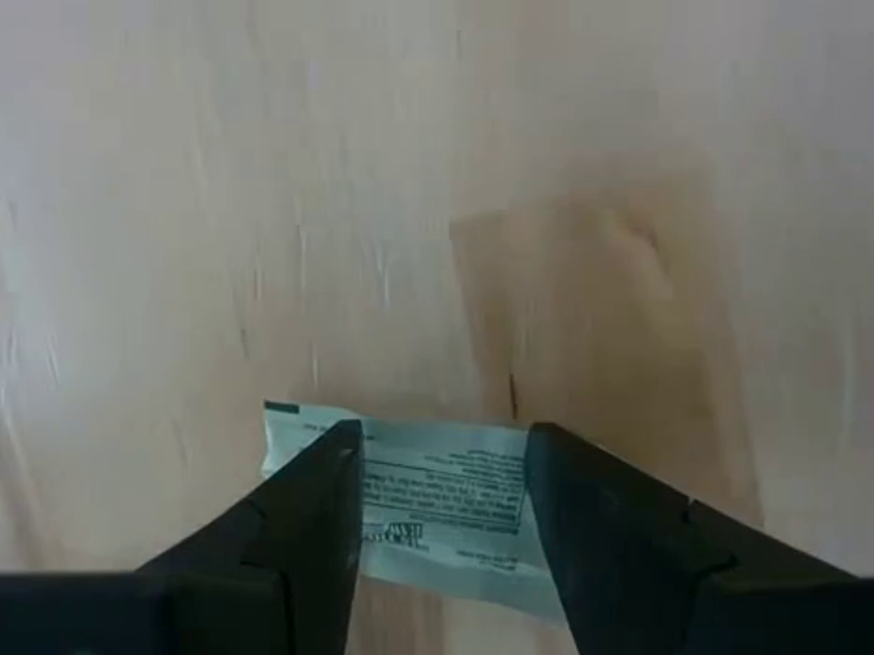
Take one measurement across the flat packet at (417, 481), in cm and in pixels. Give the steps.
Real span ≈ 3.0 cm
Edges: (407, 584), (424, 424)
Span in pixels = √((424 - 407)² + (584 - 424)²) = 161 px
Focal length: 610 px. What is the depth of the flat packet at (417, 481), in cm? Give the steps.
Depth = focal length · real span / span in pixels = 610 · 3.0 / 161 = 11.4 cm
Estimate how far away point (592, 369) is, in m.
0.099
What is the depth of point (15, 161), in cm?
10.6
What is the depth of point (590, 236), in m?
0.096
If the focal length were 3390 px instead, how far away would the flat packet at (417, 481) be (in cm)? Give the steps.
Depth = focal length · real span / span in pixels = 3390 · 3.0 / 161 = 63.2 cm
